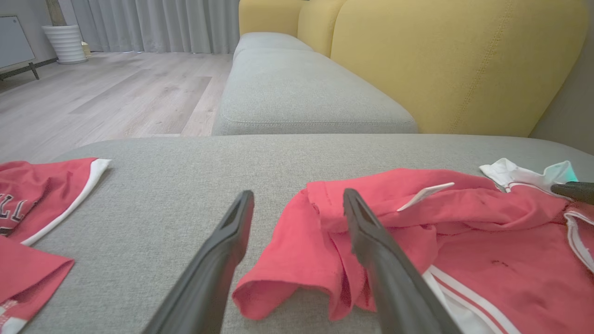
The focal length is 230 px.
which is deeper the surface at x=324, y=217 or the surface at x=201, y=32 surface at x=201, y=32
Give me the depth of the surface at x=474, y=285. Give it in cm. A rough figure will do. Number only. 17
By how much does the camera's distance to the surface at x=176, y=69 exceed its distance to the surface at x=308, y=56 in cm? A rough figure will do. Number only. 119
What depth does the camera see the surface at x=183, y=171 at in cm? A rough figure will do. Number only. 29
